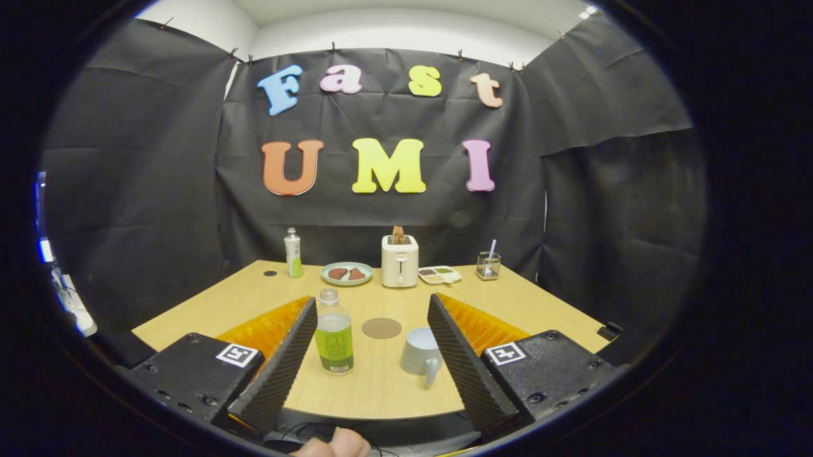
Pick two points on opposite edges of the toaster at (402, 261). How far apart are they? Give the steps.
Actual size ≈ 12.4 cm
Endpoints: (381, 261), (418, 261)
Size in the image = 418 − 381 = 37 px
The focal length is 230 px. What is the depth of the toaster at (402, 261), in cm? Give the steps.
Distance = focal length × actual size / size in the image = 230 × 12.4 / 37 = 77.1 cm
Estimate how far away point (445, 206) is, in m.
1.075
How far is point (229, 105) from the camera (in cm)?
95.5
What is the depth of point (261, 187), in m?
1.030
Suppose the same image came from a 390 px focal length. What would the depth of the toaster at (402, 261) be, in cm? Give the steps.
Distance = focal length × actual size / size in the image = 390 × 12.4 / 37 = 130.7 cm
